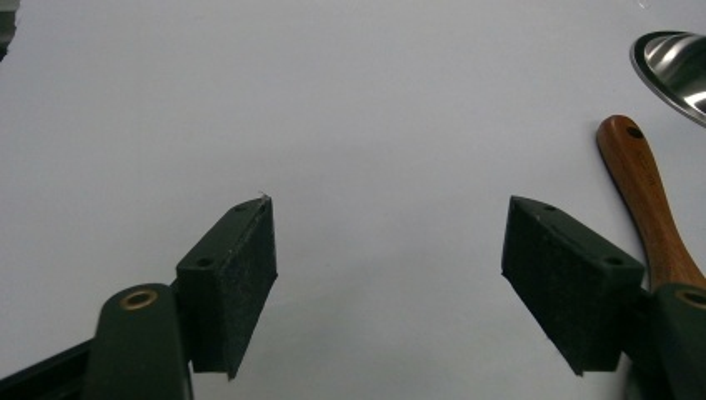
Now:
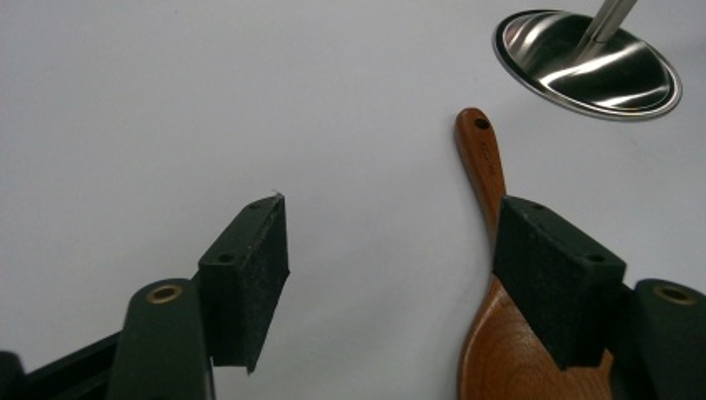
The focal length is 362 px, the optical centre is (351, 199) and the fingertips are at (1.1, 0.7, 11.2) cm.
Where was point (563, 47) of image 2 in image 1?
out of view
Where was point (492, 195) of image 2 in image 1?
[654, 206]
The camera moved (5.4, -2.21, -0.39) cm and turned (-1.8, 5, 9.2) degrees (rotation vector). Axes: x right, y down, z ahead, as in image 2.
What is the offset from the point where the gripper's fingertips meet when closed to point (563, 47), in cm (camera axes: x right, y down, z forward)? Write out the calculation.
Same point in image 1: out of view, so can't triangulate
Estimated depth ≈ 27.7 cm
Right of the camera ≈ 16.5 cm
Down from the camera ≈ -11.8 cm
From the fingertips = (right, down, depth) - fingertips = (16.5, -11.8, 27.7) - (1.1, 0.7, 11.2) = (15.4, -12.5, 16.5) cm
Would closing now pinch that exact spot? no
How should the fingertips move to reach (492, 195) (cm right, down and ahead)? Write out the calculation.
Same point in image 1: (654, 206)
Lens distortion: small
Corrected for the turn = (654, 206) rotated by (1.8, -5, -9.2) degrees = (601, 152)
Shift in x = 601 - 492 = 109 px
Pixels from centre = 601 - 351 = 250 px
Depth = (focal length · move right - pixels from centre · move ahead) / shift = (362 · 5.4 - 250 · (-0.39)) / 109 = (1954.8 - (-97.5)) / 109 = 2052.3 / 109 = 18.8 cm
Right of the camera = (x - centre x) · depth / focal length = (492 - 351) · 18.8 / 362 = 7.3 cm
Down from the camera = (y - centre y) · depth / focal length = (195 - 199) · 18.8 / 362 = -0.2 cm
From the fingertips = (right, down, depth) - fingertips = (7.3, -0.2, 18.8) - (1.1, 0.7, 11.2) = (6.2, -0.9, 7.6) cm
Would closing now pinch that exact spot? no
